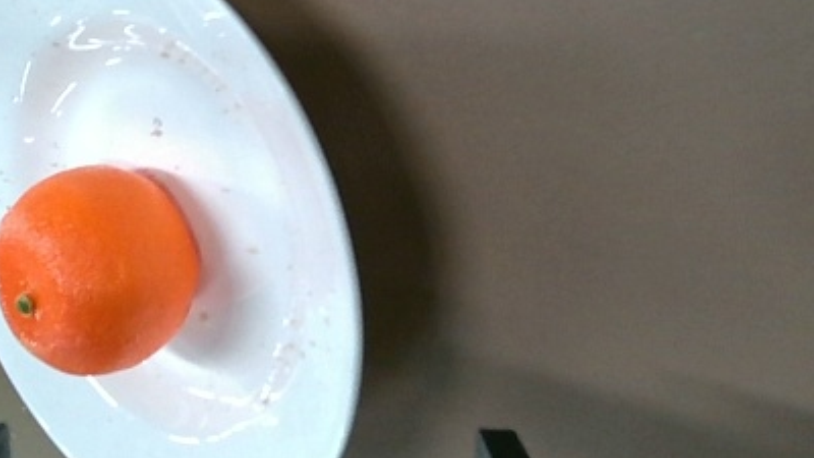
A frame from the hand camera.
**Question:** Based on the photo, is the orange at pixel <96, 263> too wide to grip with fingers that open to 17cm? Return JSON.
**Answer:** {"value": false}

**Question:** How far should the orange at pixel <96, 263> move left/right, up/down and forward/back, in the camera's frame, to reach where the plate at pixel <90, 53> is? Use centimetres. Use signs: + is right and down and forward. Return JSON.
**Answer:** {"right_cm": -1.2, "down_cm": -7.2, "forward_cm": 3.8}

